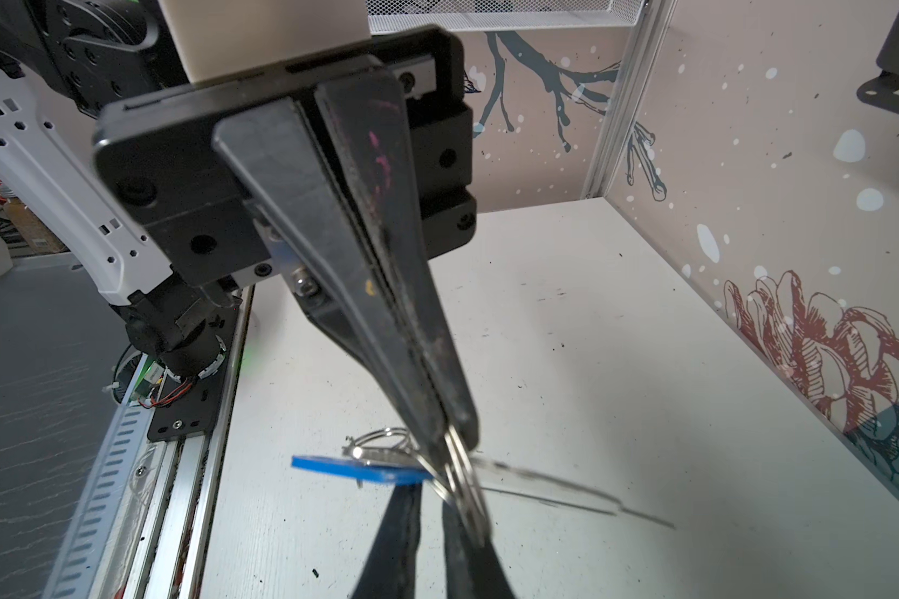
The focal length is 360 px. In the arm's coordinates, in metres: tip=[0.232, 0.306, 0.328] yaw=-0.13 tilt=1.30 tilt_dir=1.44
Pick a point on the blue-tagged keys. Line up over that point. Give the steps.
Blue-tagged keys: at (357, 469)
Where the gripper would land: (427, 487)
Error right in the image ≈ -0.017 m
Error up in the image ≈ 0.001 m
Image right, in the arm's axes = (cos(yaw), sin(yaw)) = (cos(-0.13), sin(-0.13)) = (0.992, -0.130)
Image up, in the arm's axes = (-sin(yaw), cos(yaw)) = (0.130, 0.992)
Move = error right × image right + error up × image up = -0.017 × (0.992, -0.130) + 0.001 × (0.130, 0.992) = (-0.017, 0.003) m
New position = tip + move = (0.232, 0.306) + (-0.017, 0.003) = (0.215, 0.309) m
Distance to move = √((-0.017)² + 0.003²) = 0.017 m
Lined up already (within 0.02 m)? 0.017 < 0.02, so yes
